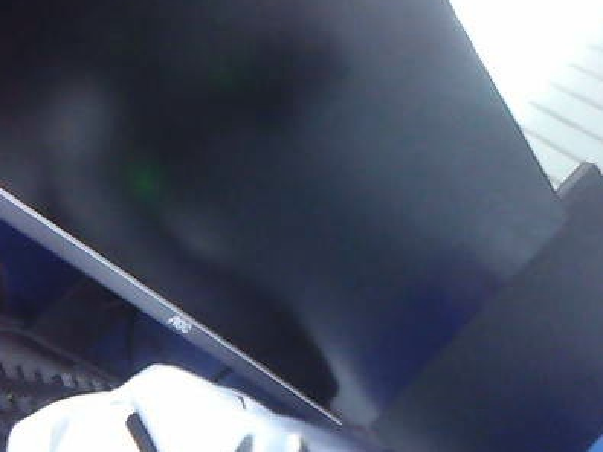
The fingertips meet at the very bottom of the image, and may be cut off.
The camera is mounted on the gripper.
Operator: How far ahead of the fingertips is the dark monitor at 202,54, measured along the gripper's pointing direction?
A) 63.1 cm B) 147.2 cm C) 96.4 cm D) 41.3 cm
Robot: D)
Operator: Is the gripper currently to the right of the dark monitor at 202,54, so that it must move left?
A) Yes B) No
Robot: A)
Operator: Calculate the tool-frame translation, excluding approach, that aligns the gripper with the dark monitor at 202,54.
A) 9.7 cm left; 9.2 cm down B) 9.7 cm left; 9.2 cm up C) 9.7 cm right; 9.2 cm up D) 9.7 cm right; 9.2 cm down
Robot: A)
